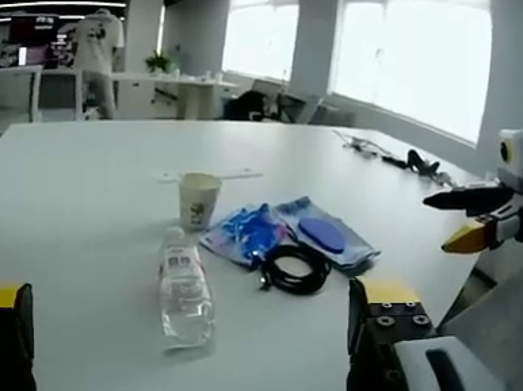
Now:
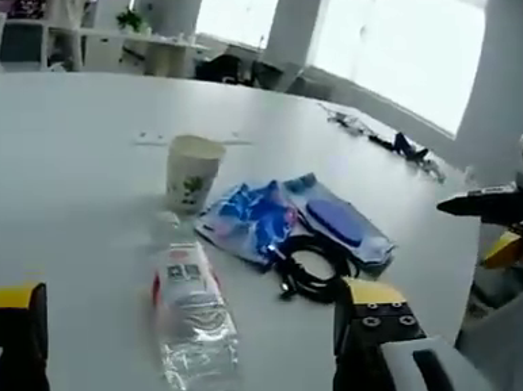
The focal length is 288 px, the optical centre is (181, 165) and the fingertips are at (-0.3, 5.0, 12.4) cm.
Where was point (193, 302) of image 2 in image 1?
[181, 279]
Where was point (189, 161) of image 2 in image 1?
[190, 191]
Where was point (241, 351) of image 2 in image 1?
[222, 321]
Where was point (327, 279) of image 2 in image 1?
[301, 276]
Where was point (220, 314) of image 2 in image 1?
[199, 286]
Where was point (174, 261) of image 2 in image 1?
[173, 255]
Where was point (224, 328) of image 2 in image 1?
[201, 295]
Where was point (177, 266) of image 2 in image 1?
[175, 257]
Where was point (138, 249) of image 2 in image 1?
[150, 256]
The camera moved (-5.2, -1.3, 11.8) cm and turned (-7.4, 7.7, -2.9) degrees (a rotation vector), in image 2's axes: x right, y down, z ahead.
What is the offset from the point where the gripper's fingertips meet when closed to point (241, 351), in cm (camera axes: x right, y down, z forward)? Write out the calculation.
Same point in image 1: (222, 321)
Lens distortion: too large to triangulate
Depth by eye: about 20.0 cm
Right of the camera: about 5.1 cm
Down from the camera: about 15.6 cm
From the fingertips = (right, down, depth) - fingertips = (5.1, 15.6, 20.0) - (-0.3, 5.0, 12.4) = (5.4, 10.6, 7.6) cm
Is that point where the fingertips would close? no
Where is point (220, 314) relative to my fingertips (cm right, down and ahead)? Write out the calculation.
Same point in image 1: (199, 286)
Lens distortion: large, but it mostly cancels out here
With the camera's turn undone = (199, 286) rotated by (7.4, -7.7, 2.9) degrees = (155, 244)
Disparity in y = 244 - 314 = -70 px
Pixels from centre = 244 - 165 = 79 px
Depth = (focal length * move down - pixels from centre * move ahead) / disparity = (288 * (-1.3) - 79 * 11.8) / (-70) = (-374.4 - 932.2) / (-70) = -1306.6 / (-70) = 18.7 cm
Right of the camera: about 2.8 cm
Down from the camera: about 10.8 cm
From the fingertips = (right, down, depth) - fingertips = (2.8, 10.8, 18.7) - (-0.3, 5.0, 12.4) = (3.1, 5.8, 6.3) cm
Is that point where the fingertips would close? no
